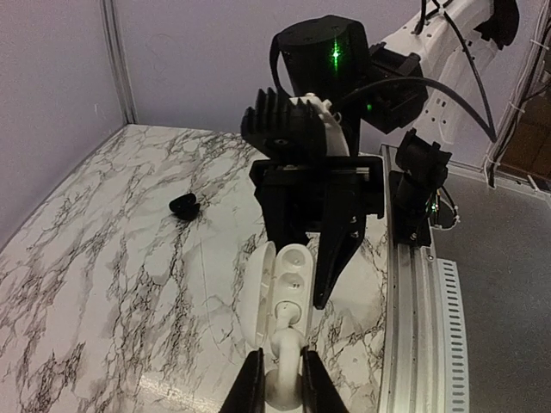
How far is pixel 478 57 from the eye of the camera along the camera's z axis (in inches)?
11.96

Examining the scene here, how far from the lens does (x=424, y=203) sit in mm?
469

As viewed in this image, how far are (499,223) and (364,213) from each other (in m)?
0.488

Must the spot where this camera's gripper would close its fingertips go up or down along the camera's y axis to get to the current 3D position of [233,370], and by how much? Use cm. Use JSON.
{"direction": "down", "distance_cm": 13.3}

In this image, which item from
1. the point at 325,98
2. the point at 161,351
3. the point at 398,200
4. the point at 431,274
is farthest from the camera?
the point at 398,200

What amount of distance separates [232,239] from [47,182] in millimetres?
497

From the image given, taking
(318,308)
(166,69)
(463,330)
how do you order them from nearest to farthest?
1. (318,308)
2. (463,330)
3. (166,69)

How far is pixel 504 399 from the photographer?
255 millimetres

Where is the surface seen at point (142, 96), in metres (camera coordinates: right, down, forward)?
(-0.402, -0.336, 0.735)

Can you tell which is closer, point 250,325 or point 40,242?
point 250,325

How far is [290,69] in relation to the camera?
21.4cm

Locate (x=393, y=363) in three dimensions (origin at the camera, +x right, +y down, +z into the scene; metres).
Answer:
(0.141, 0.188, 0.311)

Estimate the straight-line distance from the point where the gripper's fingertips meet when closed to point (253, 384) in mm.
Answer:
25

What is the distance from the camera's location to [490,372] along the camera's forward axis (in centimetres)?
28.6

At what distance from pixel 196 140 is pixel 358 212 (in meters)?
0.555

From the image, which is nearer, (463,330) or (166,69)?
(463,330)

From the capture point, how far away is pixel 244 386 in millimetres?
69

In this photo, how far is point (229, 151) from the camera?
62.7cm

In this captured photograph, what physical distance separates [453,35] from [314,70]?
0.198 metres

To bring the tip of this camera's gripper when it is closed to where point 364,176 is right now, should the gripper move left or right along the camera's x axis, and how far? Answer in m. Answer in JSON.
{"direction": "right", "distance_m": 0.058}

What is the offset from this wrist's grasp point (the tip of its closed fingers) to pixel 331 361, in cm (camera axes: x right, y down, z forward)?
(6.0, 12.7, 22.3)

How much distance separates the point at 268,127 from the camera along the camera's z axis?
136 mm

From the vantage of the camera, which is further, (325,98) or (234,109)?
(234,109)

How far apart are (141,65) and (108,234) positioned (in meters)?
0.501

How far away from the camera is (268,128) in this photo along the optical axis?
136mm

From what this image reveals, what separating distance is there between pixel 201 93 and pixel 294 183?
0.610m

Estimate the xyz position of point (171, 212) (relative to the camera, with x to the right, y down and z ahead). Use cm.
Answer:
(-19.2, -0.1, 48.9)
